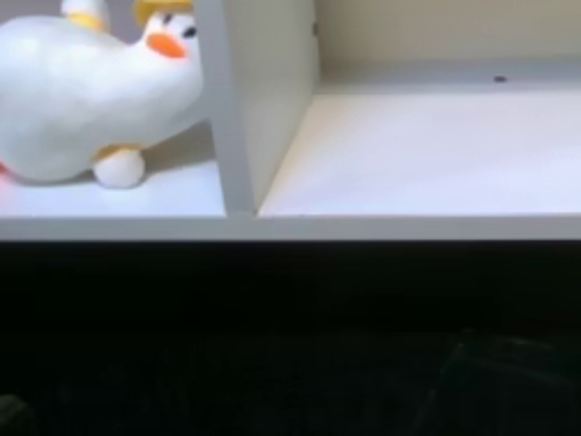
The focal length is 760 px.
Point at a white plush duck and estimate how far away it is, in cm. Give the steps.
Pixel: (84, 98)
Opposite edges: (34, 18), (38, 181)
Size in the image = √((38 − 34)² + (181 − 18)²) = 163 px
True size ≈ 8.0 cm
Distance from the camera = focal length × true size / size in the image = 760 × 8.0 / 163 = 37.3 cm
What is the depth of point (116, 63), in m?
0.36
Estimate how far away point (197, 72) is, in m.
0.35
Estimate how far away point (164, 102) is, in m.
0.36
